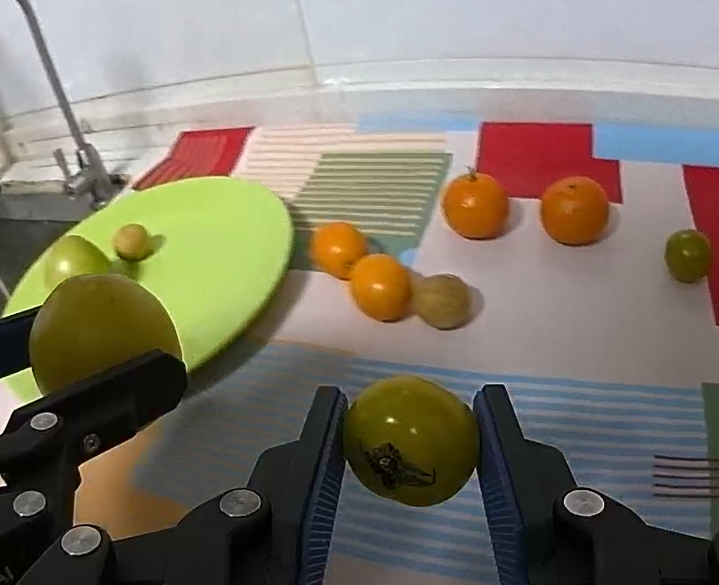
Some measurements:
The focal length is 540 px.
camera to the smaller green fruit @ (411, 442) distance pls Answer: 10 cm
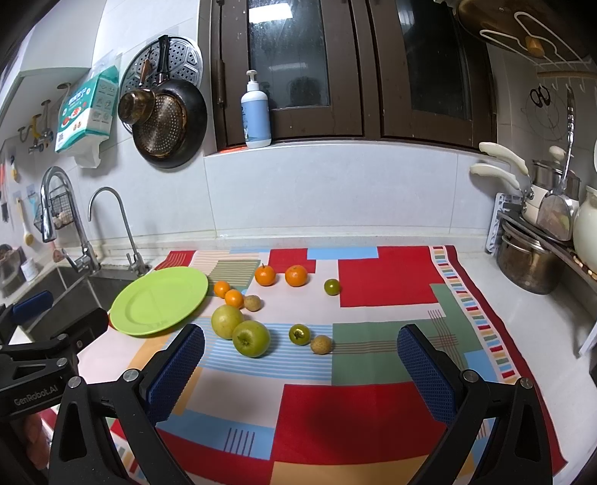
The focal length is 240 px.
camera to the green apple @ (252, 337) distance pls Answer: 27 cm
